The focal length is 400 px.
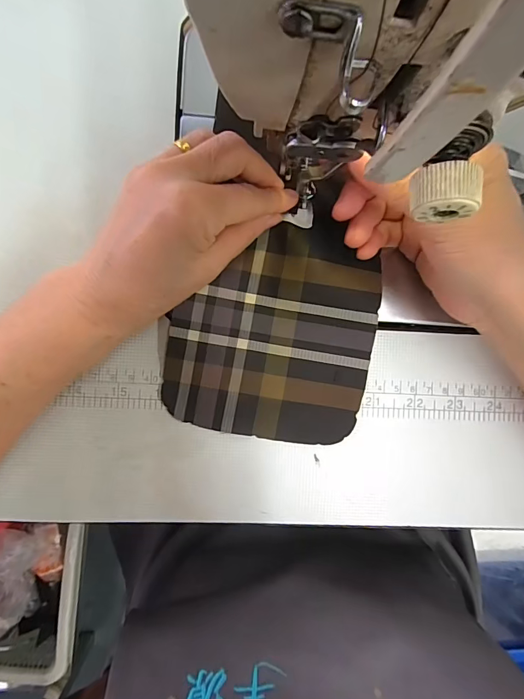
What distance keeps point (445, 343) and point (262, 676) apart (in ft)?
0.649

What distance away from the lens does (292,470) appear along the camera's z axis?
0.240 meters

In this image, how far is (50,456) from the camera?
230 millimetres

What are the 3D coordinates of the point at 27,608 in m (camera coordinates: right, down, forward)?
(-0.461, 0.509, 0.785)

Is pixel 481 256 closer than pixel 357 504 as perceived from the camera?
Yes

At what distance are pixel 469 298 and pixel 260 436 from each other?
137 millimetres

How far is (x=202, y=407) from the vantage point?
236 mm

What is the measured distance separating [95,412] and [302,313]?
134mm

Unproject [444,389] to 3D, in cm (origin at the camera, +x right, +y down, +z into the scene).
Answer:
(11.3, 2.5, 24.6)

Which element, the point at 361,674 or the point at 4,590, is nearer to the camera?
the point at 361,674

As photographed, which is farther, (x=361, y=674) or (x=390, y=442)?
(x=390, y=442)

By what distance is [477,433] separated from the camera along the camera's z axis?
0.249 m

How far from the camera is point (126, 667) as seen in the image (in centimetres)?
18.6

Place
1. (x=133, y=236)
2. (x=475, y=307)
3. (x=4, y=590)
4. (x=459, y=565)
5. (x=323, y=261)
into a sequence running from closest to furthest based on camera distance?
(x=133, y=236) → (x=475, y=307) → (x=323, y=261) → (x=459, y=565) → (x=4, y=590)

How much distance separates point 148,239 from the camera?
0.179 m

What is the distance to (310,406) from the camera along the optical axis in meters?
0.240

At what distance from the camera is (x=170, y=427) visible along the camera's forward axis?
0.767 feet

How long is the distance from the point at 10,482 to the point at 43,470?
0.059 feet

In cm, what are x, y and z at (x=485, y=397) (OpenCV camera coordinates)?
(13.8, 3.0, 24.7)

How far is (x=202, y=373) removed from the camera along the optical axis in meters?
0.235

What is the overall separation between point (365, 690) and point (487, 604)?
0.444 meters

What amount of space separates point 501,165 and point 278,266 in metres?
0.120

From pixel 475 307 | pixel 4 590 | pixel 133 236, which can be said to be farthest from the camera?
pixel 4 590
